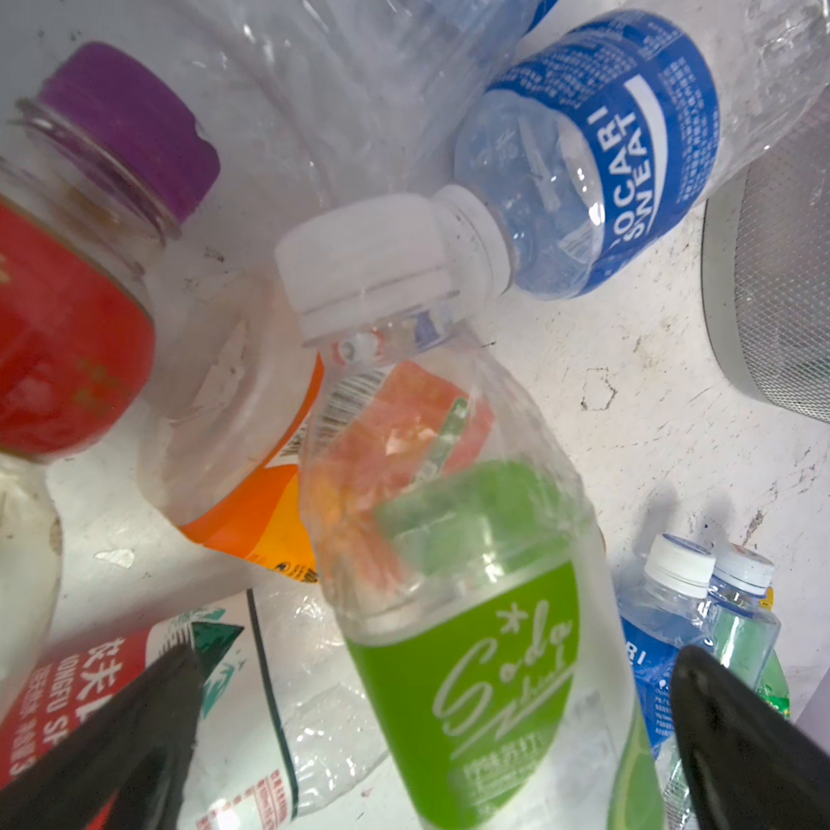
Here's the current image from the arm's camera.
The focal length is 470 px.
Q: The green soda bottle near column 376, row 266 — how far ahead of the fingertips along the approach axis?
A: Approximately 21 mm.
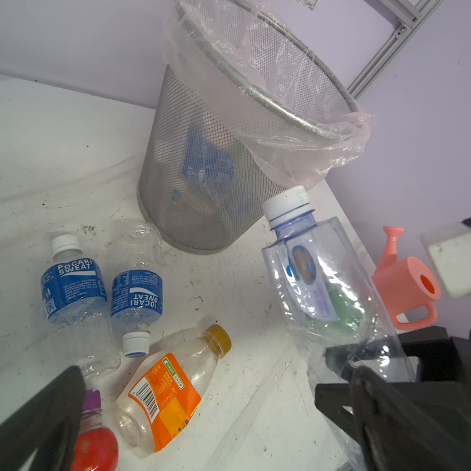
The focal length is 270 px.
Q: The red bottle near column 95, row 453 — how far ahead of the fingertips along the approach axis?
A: Approximately 70 mm.
